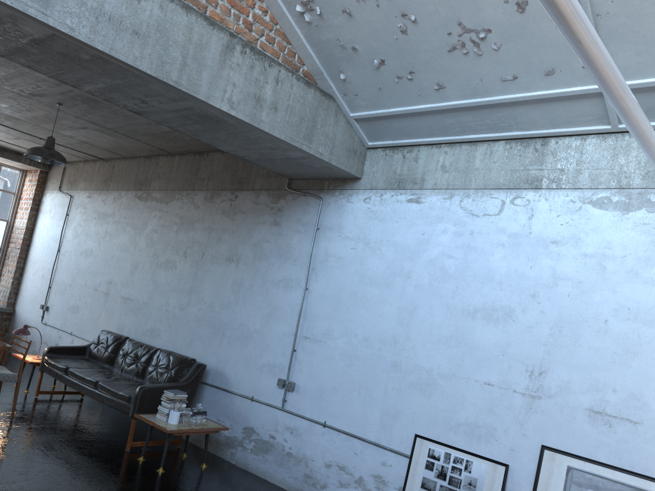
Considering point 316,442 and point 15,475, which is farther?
point 316,442

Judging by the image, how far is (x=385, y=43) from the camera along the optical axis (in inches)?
195

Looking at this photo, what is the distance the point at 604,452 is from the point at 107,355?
6446 millimetres

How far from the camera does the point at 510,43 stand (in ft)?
14.4

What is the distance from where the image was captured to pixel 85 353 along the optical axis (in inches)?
332

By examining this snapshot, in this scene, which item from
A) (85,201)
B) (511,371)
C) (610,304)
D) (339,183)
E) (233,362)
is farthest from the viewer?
(85,201)

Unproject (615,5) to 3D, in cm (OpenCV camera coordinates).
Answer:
(192, -160, 378)

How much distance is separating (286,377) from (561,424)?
2.96 meters

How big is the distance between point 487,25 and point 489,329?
249 centimetres

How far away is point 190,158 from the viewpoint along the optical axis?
27.8 feet

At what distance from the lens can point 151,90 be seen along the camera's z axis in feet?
15.1

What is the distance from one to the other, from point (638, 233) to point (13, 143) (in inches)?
408

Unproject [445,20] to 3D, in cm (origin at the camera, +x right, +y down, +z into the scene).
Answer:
(93, -178, 449)

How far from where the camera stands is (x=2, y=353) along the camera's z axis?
5.83 meters

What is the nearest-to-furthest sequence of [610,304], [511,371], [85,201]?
[610,304] < [511,371] < [85,201]

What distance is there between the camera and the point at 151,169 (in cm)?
914

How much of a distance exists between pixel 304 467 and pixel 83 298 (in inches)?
222

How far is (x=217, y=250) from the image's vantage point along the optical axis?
7.60 m

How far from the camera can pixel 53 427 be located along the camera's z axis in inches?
264

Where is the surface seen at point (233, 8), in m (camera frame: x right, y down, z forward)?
(-0.82, -2.05, 4.92)

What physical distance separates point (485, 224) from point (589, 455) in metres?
2.06

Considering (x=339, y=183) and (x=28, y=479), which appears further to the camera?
(x=339, y=183)

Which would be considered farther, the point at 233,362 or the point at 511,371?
the point at 233,362
